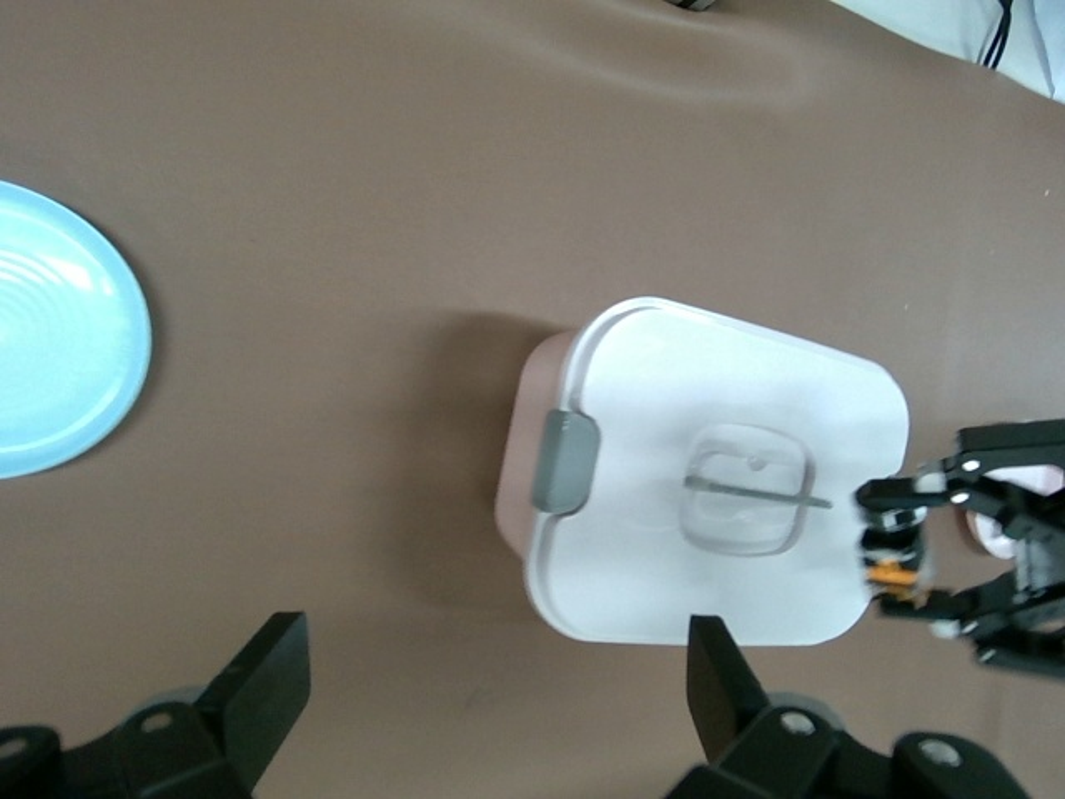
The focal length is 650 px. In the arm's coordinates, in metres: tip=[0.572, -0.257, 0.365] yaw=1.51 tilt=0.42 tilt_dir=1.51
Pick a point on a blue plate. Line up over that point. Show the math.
Blue plate: at (75, 328)
Where the gripper would land: (331, 453)
Offset right in the image ~ -0.159 m
Offset up in the image ~ 0.098 m
Image right, in the arm's axes = (cos(yaw), sin(yaw)) = (cos(1.51), sin(1.51)) = (0.061, 0.998)
Image up, in the arm's axes = (-sin(yaw), cos(yaw)) = (-0.998, 0.061)
Move = offset right * image right + offset up * image up = -0.159 * (0.061, 0.998) + 0.098 * (-0.998, 0.061) = (-0.108, -0.153) m
Target = tip + move = (0.572, -0.257) + (-0.108, -0.153) = (0.464, -0.410) m
Length of the move = sqrt((-0.108)**2 + (-0.153)**2) = 0.187 m
Lined up before the move (within 0.02 m)? 0.187 >= 0.02, so no
